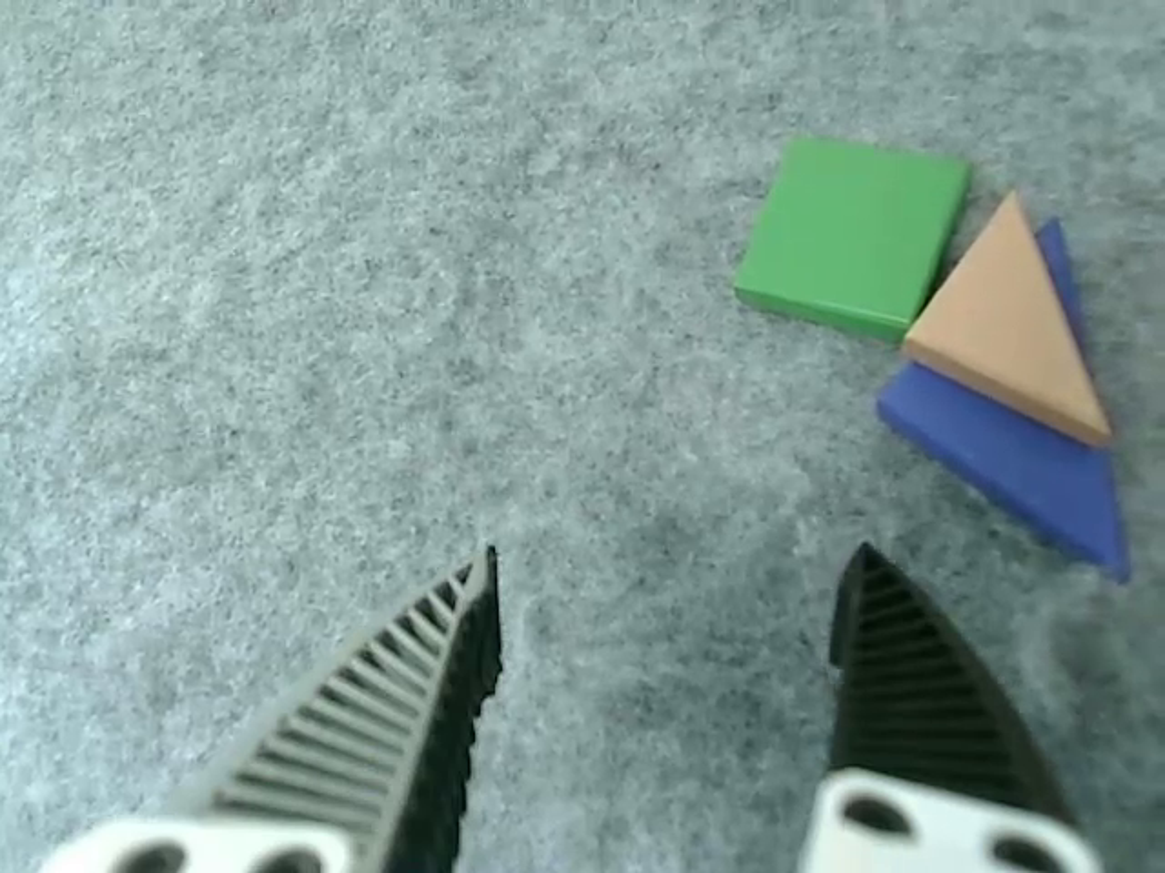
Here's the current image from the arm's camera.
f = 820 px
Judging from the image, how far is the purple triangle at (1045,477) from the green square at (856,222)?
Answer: 2.4 inches
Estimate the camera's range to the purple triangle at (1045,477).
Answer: 5.4 inches
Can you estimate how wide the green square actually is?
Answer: 1.4 inches
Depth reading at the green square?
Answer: 6.4 inches
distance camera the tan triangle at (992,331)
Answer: 5.6 inches
